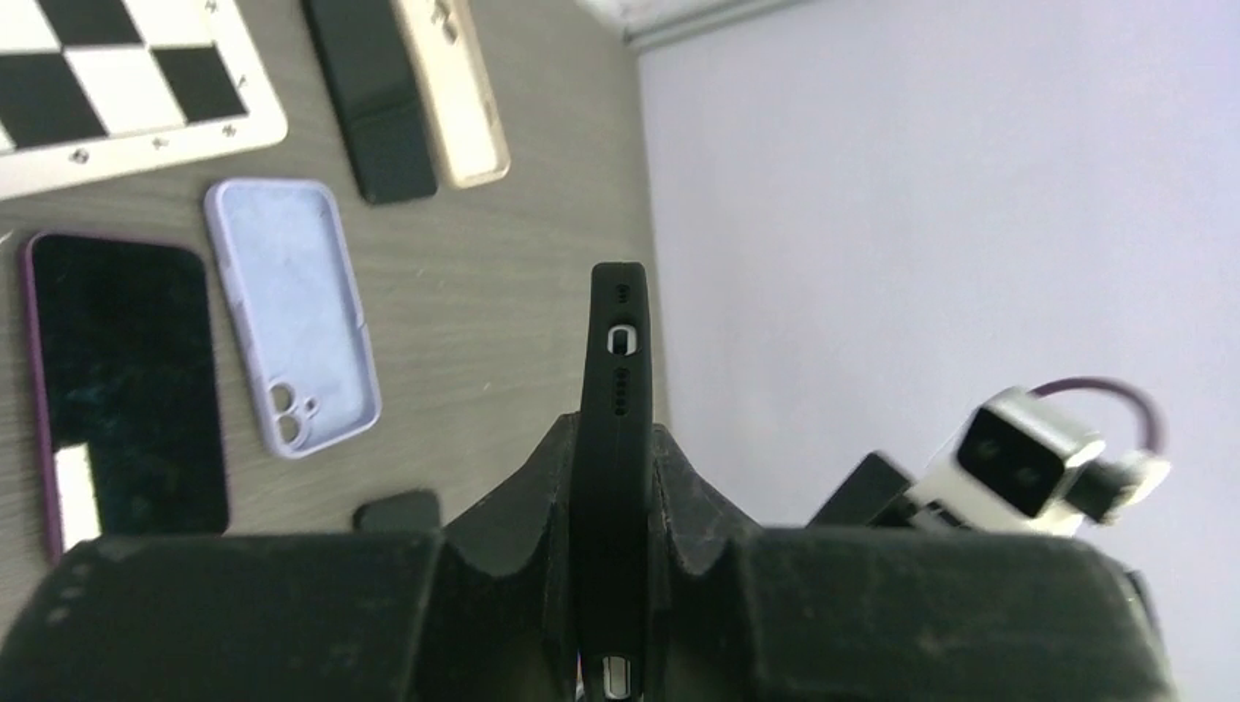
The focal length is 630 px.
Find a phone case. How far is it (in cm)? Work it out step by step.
Location: (272, 218)
Endpoints: (264, 180), (328, 444)
Apparent size = √((328 - 264)² + (444 - 180)²) = 272 px
Physical size ≈ 15.4 cm
Distance from the camera = focal length · physical size / apparent size = 630 · 15.4 / 272 = 35.7 cm
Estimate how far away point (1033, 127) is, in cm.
67.9
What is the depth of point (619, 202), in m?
0.762
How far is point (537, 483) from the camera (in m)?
0.098
